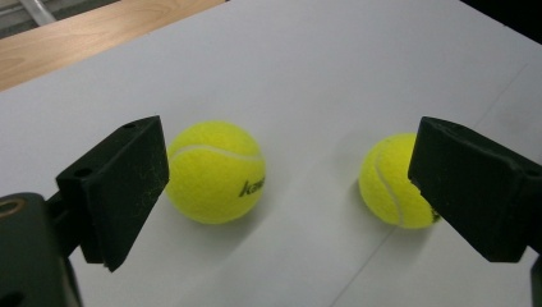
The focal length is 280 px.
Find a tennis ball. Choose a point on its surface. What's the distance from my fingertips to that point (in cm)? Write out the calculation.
Where the fingertips would meet: at (283, 141), depth ≈ 10.8 cm
Tennis ball: at (217, 163), depth ≈ 15.4 cm
Forward = object depth − fingertip depth = 15.4 − 10.8 = 4.6 cm
Right of the fingertips ≈ -3.4 cm
Down from the fingertips ≈ 1.0 cm
Distance = √(forward² + right² + down²) = √(4.6² + (-3.4)² + 1.0²) = 5.8 cm
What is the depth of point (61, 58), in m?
0.293
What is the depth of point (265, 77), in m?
0.278
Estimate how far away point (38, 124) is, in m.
0.224
